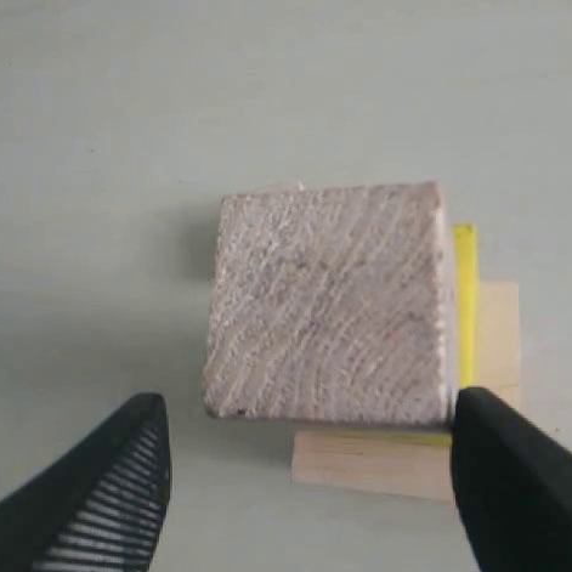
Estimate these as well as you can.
(1) fingertips to the small wood cube at <333, 309> under 6 centimetres?
Solution: yes
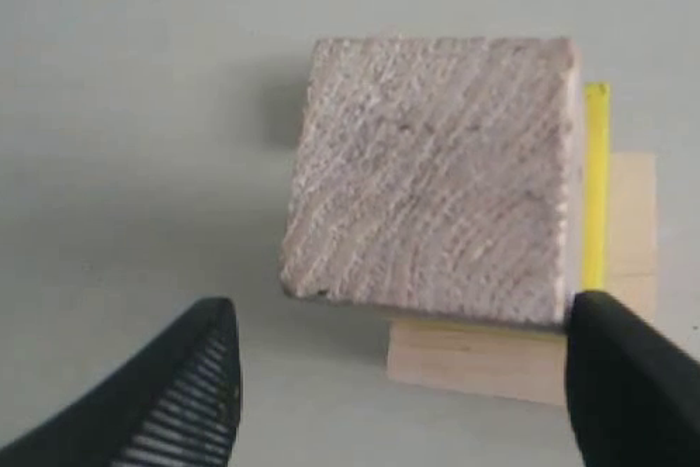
(2) fingertips to the small wood cube at <439, 200> under 5 centimetres?
Solution: yes
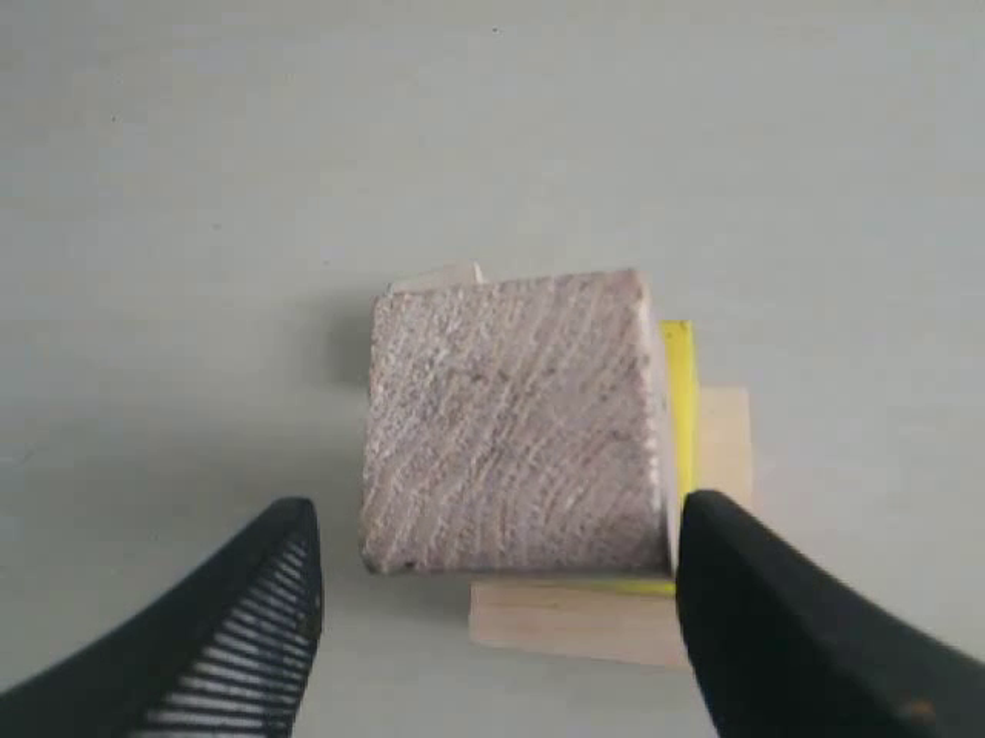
(3) fingertips to the small wood cube at <520, 454> under 4 centimetres?
Solution: yes
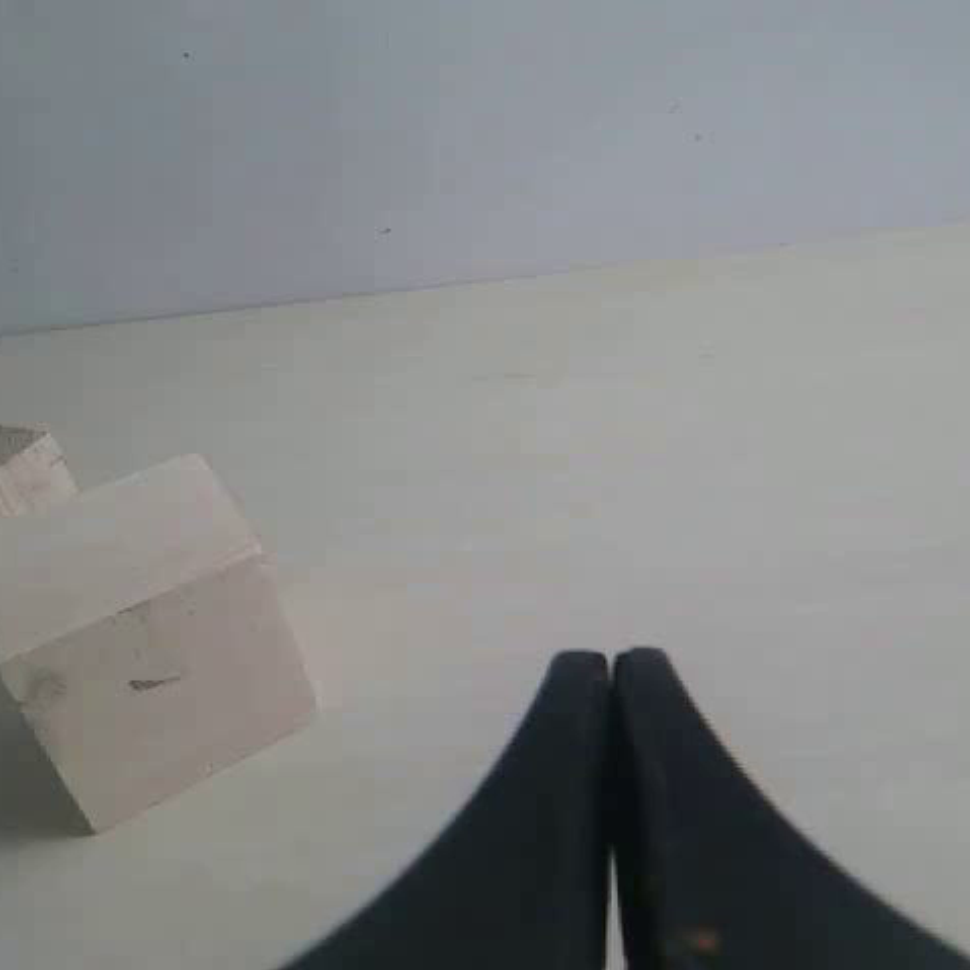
(4) fingertips to the small wood cube at <148, 663> under 19 centimetres?
Solution: no
